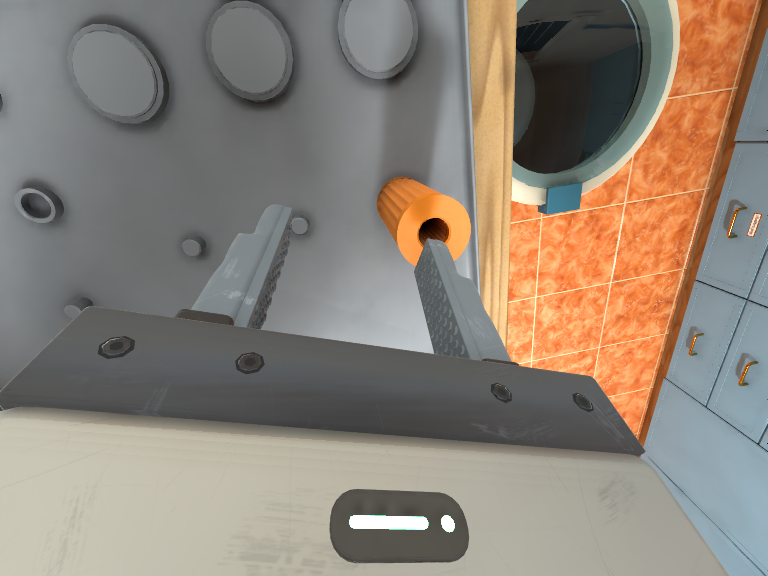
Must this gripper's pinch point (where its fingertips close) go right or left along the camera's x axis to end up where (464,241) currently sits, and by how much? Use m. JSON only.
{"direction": "right", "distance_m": 0.058}

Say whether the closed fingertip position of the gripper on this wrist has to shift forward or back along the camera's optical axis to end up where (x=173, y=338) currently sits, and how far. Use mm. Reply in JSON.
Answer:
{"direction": "back", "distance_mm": 94}

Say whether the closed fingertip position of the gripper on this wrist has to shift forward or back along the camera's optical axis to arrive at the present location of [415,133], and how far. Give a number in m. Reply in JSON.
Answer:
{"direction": "forward", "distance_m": 0.098}

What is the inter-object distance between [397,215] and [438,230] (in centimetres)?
3.0

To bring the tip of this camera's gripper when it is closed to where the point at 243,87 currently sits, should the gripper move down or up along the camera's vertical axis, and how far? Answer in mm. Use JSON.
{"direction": "up", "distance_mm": 111}

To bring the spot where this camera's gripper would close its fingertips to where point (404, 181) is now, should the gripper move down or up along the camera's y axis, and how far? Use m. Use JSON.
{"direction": "up", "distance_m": 0.056}

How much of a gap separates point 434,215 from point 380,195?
9.3 centimetres

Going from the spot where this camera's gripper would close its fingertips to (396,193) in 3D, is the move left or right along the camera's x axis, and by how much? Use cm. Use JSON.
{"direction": "right", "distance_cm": 2.0}

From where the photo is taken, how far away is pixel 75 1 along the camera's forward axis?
194mm

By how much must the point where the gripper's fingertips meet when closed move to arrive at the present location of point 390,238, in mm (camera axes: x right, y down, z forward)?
(18, -22, 129)

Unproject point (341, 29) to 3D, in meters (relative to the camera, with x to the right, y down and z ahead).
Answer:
(-0.028, -0.168, 0.210)

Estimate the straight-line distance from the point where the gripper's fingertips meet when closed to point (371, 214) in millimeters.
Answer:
125

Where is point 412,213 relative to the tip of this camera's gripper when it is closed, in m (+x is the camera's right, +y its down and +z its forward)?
(0.027, -0.018, 0.022)

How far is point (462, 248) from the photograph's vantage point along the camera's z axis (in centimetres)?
18.4

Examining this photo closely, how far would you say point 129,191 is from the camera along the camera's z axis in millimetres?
239

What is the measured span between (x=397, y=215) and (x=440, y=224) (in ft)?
0.094

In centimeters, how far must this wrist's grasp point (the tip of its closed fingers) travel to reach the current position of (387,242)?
13.3

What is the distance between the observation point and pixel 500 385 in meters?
0.069

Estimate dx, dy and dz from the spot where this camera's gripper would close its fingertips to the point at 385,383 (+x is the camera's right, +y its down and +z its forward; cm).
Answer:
(1.2, 4.0, -8.9)

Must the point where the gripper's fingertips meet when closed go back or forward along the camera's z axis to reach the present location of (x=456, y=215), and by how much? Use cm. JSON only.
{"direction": "forward", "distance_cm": 2.5}
